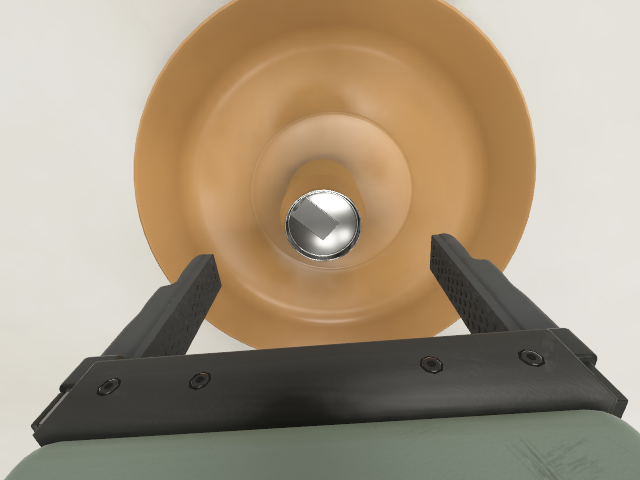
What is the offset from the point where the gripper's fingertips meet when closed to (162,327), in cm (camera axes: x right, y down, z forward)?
(-5.7, 2.0, -5.4)

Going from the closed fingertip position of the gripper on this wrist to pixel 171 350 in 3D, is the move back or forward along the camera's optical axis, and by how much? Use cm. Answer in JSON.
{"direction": "back", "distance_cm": 4.9}

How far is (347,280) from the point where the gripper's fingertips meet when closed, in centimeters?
11.6

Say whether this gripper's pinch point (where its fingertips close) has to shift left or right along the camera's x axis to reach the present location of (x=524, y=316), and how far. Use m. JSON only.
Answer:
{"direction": "right", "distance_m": 0.061}

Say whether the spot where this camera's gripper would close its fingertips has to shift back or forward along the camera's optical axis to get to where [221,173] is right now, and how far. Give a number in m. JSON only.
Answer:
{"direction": "forward", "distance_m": 0.070}

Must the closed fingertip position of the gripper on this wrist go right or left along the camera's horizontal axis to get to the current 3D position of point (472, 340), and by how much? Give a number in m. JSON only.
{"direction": "right", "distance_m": 0.034}

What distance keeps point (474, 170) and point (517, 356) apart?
189 millimetres

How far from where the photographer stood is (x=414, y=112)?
0.710ft

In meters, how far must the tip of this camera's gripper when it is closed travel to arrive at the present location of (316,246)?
0.021

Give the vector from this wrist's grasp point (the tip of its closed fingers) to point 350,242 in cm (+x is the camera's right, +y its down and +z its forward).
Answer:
(1.6, -1.0, 1.9)

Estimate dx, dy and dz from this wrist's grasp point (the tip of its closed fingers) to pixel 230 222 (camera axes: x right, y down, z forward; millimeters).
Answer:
(-73, -25, 87)

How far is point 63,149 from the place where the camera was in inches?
9.46

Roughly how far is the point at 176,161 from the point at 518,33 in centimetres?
24.6

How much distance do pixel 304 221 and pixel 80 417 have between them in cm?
12.7

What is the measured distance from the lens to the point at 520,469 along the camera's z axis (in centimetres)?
4.7

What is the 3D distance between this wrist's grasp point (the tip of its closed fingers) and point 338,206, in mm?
32

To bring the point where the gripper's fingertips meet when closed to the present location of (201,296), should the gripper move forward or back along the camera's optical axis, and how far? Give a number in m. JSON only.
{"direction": "back", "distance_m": 0.022}

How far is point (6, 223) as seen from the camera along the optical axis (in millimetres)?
265

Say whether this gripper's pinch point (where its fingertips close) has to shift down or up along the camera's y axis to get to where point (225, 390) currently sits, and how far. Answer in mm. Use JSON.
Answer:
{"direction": "down", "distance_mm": 21}

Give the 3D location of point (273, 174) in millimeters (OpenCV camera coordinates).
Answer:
(-36, -50, 241)
